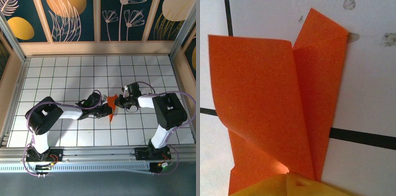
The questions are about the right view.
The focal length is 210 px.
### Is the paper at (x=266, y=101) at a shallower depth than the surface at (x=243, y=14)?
Yep

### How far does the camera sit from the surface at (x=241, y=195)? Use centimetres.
Roughly 6.8 cm

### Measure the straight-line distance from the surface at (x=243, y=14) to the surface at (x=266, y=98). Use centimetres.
Roughly 4.6 cm

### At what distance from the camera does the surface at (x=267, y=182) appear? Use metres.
Roughly 0.079 m

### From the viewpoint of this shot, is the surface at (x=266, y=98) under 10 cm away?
Yep

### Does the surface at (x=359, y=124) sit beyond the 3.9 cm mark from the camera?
Yep

